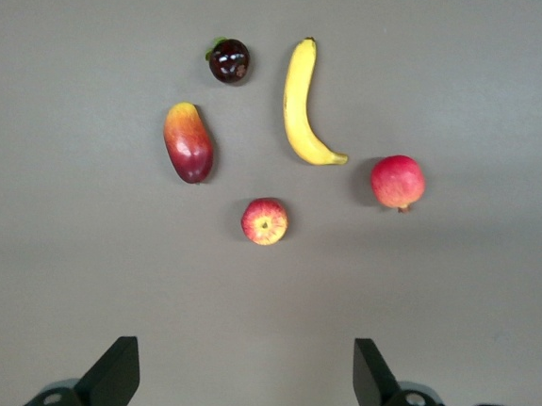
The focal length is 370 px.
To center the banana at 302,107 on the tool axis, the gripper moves 5.9 cm right and 19.4 cm up.
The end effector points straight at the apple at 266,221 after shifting 0.6 cm right and 2.6 cm up.
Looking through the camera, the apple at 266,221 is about 54.6 cm away.
